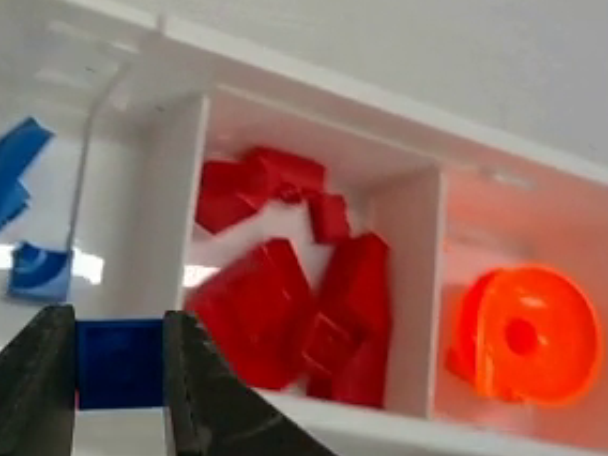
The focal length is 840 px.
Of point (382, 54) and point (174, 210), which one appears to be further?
point (382, 54)

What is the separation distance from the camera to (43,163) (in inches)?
9.94

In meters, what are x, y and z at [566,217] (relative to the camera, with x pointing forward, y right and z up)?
(0.316, 0.092, 0.004)

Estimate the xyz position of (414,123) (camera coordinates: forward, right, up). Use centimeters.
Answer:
(25.6, 3.2, 3.1)

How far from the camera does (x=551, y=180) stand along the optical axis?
28.9cm

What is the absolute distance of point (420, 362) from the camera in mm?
267

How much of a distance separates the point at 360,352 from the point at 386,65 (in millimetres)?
121

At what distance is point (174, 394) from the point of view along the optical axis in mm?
101

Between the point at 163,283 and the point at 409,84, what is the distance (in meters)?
0.154

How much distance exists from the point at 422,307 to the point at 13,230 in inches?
5.09

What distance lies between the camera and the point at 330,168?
0.949ft

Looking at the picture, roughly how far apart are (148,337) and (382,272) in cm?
14.7

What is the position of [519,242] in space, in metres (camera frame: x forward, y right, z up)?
(0.341, 0.082, -0.006)

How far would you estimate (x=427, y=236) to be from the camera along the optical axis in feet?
0.920

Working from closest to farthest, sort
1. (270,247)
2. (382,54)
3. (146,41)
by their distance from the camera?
1. (146,41)
2. (270,247)
3. (382,54)

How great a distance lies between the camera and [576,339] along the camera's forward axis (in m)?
0.308

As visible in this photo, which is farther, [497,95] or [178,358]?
[497,95]

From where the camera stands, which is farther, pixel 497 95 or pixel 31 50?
pixel 497 95

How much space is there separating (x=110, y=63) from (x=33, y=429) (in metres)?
0.159

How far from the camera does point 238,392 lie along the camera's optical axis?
102mm

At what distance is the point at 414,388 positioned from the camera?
26.7cm

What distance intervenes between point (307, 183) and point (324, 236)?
0.071ft

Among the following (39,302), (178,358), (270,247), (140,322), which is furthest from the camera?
(270,247)
